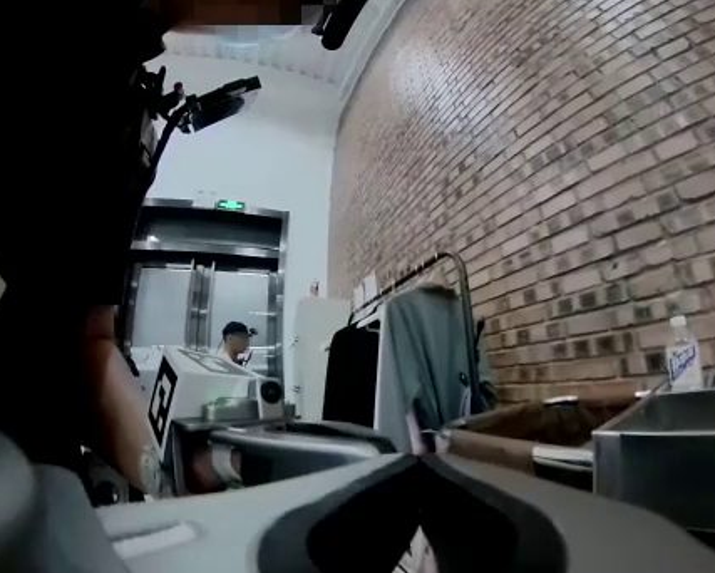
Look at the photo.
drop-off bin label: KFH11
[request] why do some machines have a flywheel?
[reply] It stores rotational energy so the machine's speed stays steadier as the load changes.
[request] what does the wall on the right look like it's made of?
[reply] Brick, or a brick-look facing.
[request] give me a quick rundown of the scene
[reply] It's an indoor space with a high white wall on one side and a brownish brick wall on the other, seen over a gripper with dark jaw tips. Someone in dark clothing stands close on the left, and a person in a dark cap is further back near metal-framed doors with a green sign above. Clothes hang on a rack in the middle, and a clear bottle sits on the right.
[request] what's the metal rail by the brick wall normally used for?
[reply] It's a garment rack, used for hanging up clothes.
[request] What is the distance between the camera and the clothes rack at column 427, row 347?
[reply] Around 62.7 cm
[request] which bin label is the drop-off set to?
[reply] KFH11
